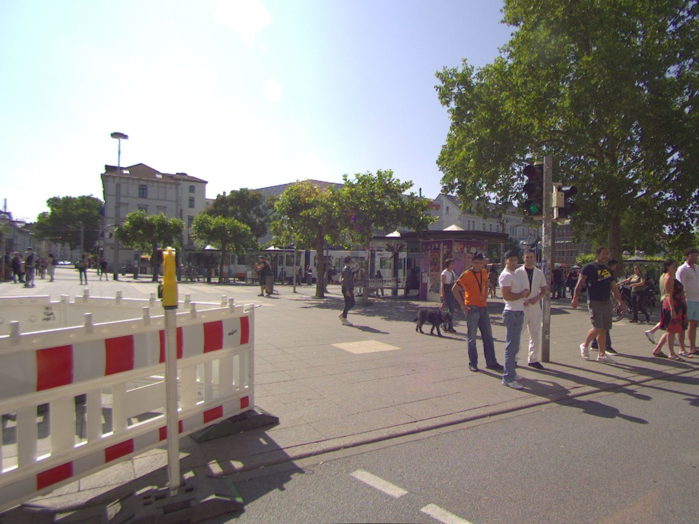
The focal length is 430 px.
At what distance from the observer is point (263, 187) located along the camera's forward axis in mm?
76425

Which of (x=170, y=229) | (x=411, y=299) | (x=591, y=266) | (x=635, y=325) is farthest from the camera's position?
(x=170, y=229)

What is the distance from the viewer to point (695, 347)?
7693 millimetres

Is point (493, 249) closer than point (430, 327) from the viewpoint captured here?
No

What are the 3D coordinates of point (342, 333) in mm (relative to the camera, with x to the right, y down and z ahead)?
(-147, 1475, 9276)

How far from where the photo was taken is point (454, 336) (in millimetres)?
8937

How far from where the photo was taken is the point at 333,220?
15916mm

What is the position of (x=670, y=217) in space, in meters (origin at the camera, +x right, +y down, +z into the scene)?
(14.72, -1.96, 18.78)

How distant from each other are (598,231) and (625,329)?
12.6m

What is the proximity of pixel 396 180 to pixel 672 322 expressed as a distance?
1083 centimetres

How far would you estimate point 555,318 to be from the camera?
40.2 ft

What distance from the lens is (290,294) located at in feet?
65.0

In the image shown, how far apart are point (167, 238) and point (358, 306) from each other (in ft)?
98.8

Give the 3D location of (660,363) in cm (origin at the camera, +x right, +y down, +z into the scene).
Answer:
(510, 160, 670)

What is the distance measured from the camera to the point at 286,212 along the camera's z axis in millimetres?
17999

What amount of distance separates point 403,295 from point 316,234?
479 centimetres

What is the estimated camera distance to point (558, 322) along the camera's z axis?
1136cm

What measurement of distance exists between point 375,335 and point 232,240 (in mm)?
26822

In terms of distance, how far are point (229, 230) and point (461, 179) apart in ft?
59.7

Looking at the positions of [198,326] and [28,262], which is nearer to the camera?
[198,326]

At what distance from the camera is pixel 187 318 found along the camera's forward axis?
366cm

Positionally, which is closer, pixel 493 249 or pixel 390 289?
pixel 390 289

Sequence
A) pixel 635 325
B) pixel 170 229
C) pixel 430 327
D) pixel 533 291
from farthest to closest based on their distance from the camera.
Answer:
pixel 170 229
pixel 635 325
pixel 430 327
pixel 533 291
